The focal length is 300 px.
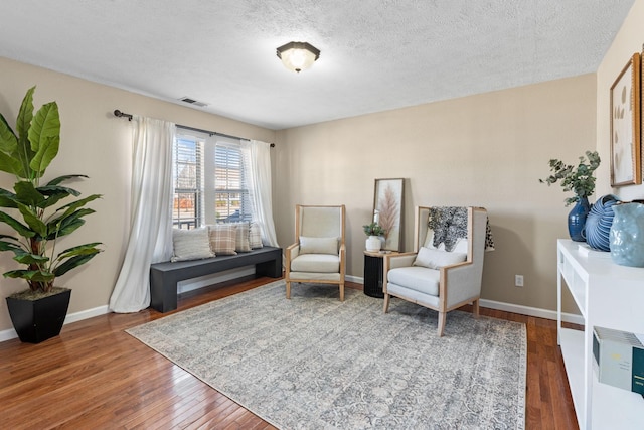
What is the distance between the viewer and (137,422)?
1617 mm

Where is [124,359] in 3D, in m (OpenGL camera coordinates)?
(-1.49, -1.09, -2.27)

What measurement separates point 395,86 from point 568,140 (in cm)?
173

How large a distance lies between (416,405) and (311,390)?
632mm

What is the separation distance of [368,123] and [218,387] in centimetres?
350

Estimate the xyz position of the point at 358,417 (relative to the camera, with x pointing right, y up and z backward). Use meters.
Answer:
(0.20, -1.11, -1.66)

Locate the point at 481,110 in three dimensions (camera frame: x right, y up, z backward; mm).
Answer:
(1762, 1156, -3320)

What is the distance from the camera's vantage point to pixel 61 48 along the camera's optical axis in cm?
236

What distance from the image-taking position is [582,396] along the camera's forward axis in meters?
1.62

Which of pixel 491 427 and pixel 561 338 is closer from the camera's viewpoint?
pixel 491 427

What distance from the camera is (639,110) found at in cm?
163

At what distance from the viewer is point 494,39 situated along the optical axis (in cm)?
222

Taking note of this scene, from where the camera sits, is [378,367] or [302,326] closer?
[378,367]

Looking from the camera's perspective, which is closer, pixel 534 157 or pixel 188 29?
pixel 188 29

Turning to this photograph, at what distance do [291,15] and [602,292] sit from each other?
2.17 metres

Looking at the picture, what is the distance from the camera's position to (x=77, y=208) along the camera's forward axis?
2.92 meters

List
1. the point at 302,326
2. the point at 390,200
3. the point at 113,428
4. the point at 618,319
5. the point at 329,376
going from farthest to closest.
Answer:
the point at 390,200 > the point at 302,326 > the point at 329,376 > the point at 113,428 > the point at 618,319

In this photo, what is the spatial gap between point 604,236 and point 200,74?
3264mm

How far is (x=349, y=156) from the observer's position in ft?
14.3

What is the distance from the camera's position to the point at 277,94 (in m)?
3.39

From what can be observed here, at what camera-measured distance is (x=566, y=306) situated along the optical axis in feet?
9.62

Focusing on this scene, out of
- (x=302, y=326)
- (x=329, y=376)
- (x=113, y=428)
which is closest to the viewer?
(x=113, y=428)

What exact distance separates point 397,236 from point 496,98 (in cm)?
188
